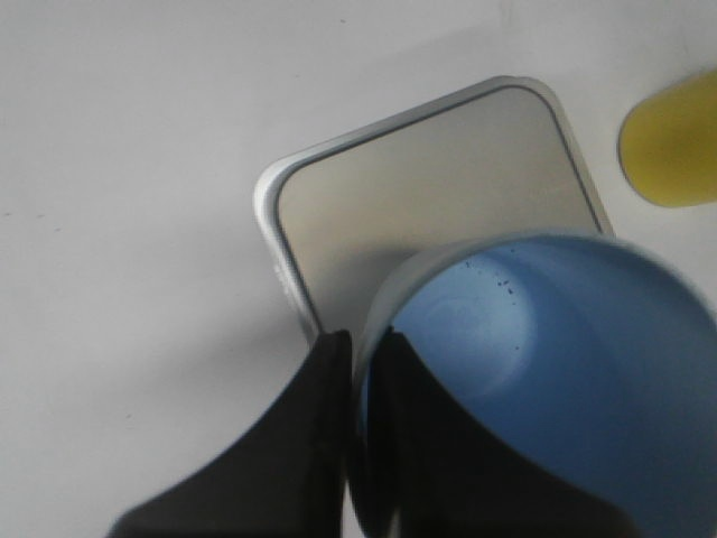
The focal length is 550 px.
From the lens, the surface at (x=176, y=85) is about 25.4 cm away.
Ranking the surface at (x=587, y=64) and the surface at (x=236, y=386) by depth, the farther comes out as the surface at (x=587, y=64).
Of the two, the surface at (x=557, y=68) and the surface at (x=14, y=318), the farther is the surface at (x=557, y=68).
Going straight from the surface at (x=557, y=68) to the surface at (x=493, y=493) covers 27.3 cm.
